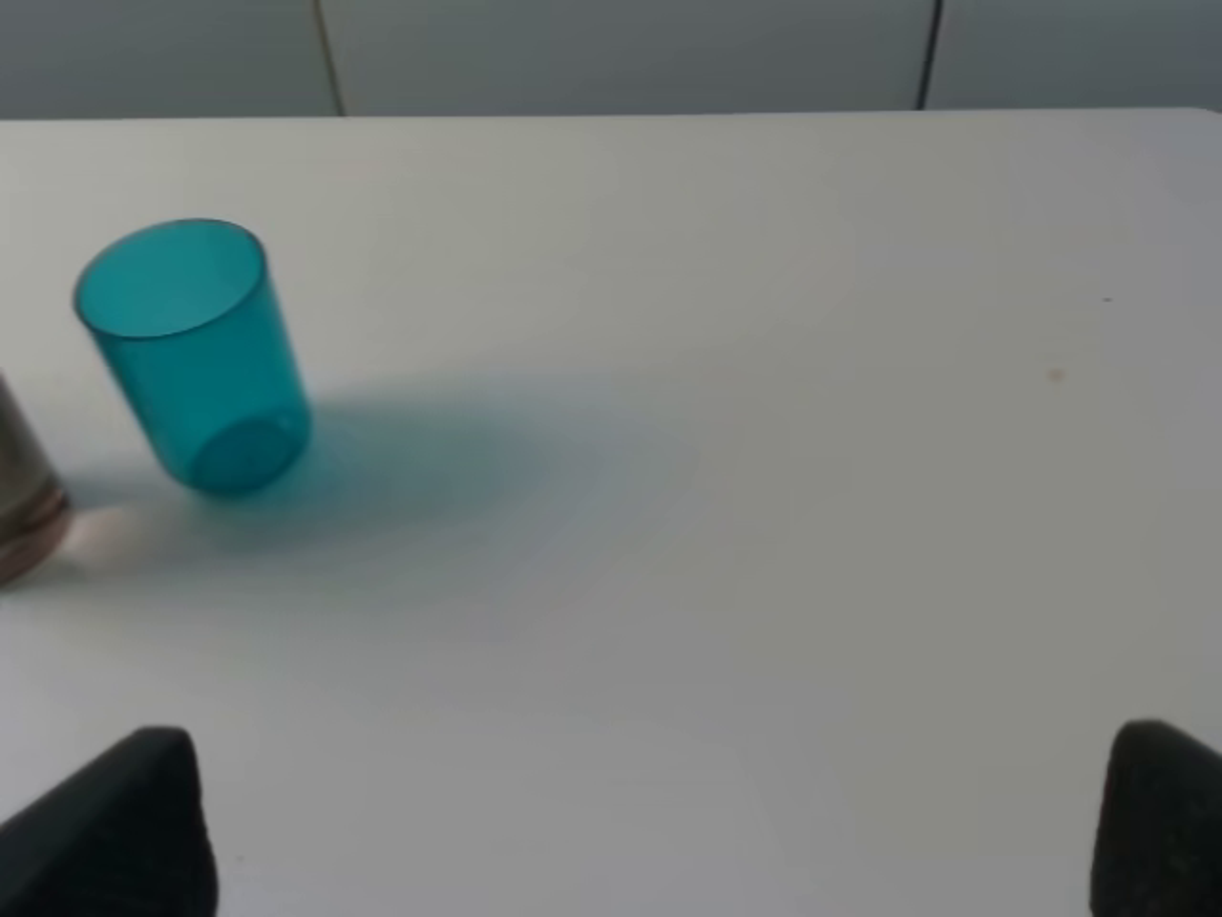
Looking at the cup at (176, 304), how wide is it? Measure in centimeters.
6.2 centimeters
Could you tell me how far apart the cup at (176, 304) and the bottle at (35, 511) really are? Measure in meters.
0.093 meters
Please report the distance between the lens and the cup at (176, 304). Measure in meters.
0.457 meters
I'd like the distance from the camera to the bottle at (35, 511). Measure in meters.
0.429 meters
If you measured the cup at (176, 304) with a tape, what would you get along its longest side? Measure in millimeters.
105 millimeters
